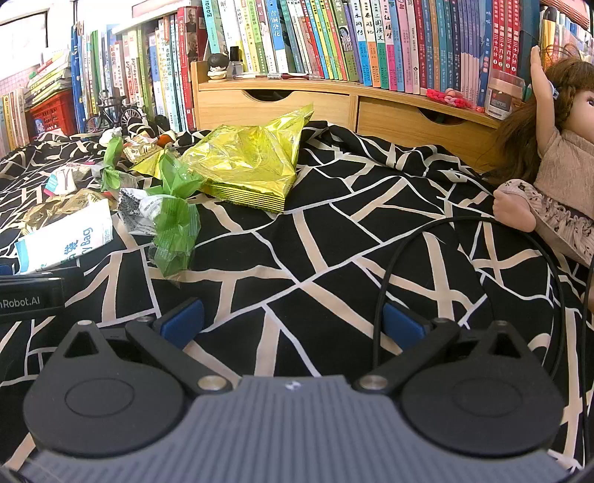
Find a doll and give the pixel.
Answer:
(550, 156)

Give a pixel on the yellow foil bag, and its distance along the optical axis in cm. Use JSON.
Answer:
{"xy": [249, 164], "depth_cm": 26.3}

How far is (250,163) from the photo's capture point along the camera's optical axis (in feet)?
0.861

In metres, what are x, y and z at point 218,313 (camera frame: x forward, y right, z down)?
(0.152, -0.043, 0.044)

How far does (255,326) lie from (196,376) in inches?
3.51

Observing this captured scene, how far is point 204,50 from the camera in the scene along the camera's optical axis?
374 millimetres

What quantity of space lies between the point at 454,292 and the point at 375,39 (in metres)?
0.325

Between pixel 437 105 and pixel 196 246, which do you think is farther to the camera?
pixel 437 105

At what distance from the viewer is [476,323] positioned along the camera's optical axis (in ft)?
0.449

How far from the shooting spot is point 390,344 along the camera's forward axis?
0.445ft

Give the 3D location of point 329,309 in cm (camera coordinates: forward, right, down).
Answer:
(15.6, 2.1, 4.2)

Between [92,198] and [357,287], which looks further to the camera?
[92,198]

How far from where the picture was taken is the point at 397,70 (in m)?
0.307

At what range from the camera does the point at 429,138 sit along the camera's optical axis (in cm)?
32.8

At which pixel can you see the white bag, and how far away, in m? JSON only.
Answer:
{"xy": [71, 238], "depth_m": 0.196}

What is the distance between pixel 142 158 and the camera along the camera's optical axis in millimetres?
298

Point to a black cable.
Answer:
(467, 217)

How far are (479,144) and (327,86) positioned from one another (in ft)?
0.743

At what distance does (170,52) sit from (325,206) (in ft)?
1.355

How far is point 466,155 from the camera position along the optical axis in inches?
12.60

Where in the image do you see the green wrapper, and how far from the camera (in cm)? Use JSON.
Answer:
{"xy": [175, 227], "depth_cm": 16.4}

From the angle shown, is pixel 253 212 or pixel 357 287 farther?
pixel 253 212
